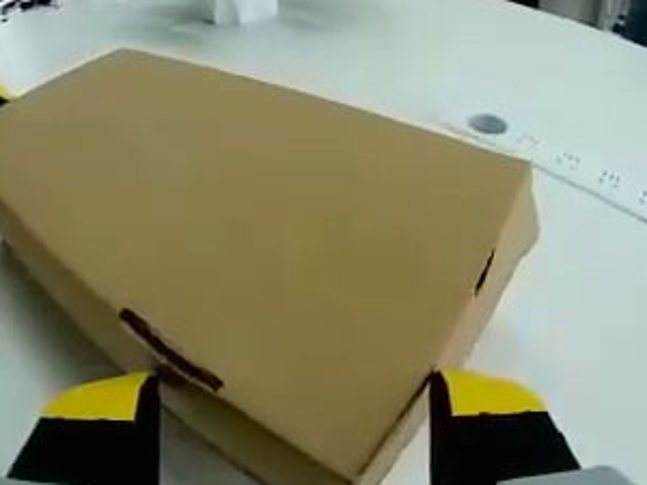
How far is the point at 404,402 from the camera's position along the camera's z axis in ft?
0.347

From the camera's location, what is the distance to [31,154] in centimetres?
19.2

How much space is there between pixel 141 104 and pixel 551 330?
0.844 feet

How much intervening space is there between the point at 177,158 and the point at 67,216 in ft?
0.175

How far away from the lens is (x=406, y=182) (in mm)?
166

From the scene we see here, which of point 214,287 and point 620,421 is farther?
point 620,421

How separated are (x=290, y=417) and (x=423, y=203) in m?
0.089

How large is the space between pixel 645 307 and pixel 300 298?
0.238m

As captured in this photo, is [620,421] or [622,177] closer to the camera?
[620,421]

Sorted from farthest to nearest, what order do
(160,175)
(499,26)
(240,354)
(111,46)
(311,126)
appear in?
(499,26)
(111,46)
(311,126)
(160,175)
(240,354)

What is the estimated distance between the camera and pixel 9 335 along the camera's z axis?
0.709ft

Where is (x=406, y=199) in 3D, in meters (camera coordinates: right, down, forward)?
(0.030, -0.015, 0.159)

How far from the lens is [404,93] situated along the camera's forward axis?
1.469ft

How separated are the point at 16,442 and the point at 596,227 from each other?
382mm

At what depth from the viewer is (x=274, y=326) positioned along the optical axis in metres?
0.122

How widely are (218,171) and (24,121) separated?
14.3 centimetres

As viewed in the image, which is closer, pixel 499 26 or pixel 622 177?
pixel 622 177

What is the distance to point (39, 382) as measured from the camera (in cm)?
19.7

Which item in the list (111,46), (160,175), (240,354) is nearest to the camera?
(240,354)

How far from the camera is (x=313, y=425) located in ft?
0.333

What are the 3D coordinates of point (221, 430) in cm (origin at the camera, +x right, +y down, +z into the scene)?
(-2.8, 5.5, 12.2)

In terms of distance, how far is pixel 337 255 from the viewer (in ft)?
0.463

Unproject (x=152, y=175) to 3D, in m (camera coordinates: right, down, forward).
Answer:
(-0.070, -0.026, 0.175)
